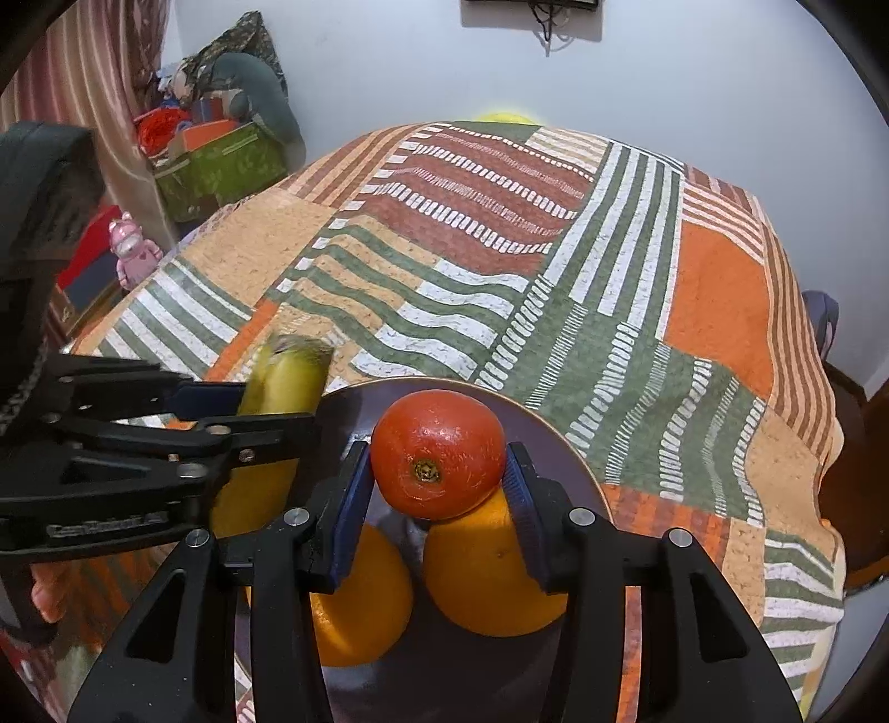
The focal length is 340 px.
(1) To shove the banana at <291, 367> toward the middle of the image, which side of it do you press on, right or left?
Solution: left
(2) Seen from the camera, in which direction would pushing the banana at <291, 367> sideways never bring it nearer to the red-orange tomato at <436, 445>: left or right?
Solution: left
